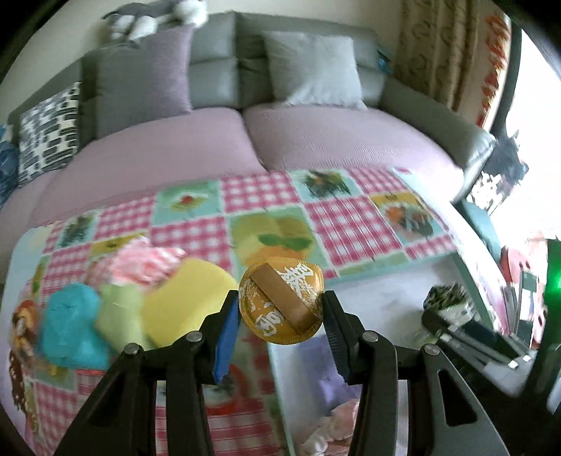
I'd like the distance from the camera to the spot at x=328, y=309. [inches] 3.9 inches
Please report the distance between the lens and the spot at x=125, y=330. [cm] 11.8 centimeters
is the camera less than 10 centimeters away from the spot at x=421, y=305 no
